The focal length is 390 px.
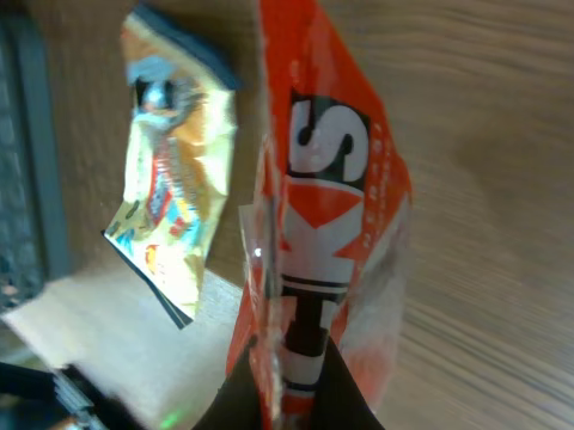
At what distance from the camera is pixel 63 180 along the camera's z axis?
479 mm

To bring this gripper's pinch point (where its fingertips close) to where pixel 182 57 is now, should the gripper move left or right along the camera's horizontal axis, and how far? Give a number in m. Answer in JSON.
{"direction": "left", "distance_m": 0.068}

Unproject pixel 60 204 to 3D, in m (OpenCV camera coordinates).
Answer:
(-0.285, -0.013, 0.487)

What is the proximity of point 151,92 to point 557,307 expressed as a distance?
0.267 m

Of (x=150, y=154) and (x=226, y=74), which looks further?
(x=150, y=154)

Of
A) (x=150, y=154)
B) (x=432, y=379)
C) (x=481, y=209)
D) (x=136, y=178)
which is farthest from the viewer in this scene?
(x=136, y=178)

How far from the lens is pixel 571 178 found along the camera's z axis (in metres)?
0.169

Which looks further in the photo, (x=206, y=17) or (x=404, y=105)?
(x=206, y=17)

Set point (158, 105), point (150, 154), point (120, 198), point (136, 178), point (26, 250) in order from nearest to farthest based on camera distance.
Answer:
point (158, 105), point (150, 154), point (136, 178), point (120, 198), point (26, 250)

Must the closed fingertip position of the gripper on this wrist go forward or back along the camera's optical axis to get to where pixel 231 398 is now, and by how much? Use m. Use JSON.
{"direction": "back", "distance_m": 0.031}

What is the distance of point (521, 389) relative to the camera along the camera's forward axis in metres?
0.204

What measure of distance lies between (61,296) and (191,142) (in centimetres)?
44.9

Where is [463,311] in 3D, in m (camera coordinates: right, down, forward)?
(0.097, 0.053, 0.213)

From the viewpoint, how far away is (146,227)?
31.1 cm

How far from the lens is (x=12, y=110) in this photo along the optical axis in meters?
0.411

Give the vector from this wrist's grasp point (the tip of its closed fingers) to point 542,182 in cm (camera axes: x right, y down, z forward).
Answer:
(11.7, -5.0, 8.1)

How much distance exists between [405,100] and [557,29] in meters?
0.069

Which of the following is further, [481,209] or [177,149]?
[177,149]

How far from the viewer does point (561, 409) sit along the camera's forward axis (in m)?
0.195

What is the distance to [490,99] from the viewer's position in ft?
0.592

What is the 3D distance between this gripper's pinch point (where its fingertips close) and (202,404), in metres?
0.366

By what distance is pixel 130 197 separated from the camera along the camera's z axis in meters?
0.349

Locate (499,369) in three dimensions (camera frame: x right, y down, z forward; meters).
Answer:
(0.115, 0.084, 0.209)

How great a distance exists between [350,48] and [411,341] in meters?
0.177

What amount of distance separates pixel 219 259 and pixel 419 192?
184 millimetres

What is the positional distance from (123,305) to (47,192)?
0.166m

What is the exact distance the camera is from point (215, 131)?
0.267m
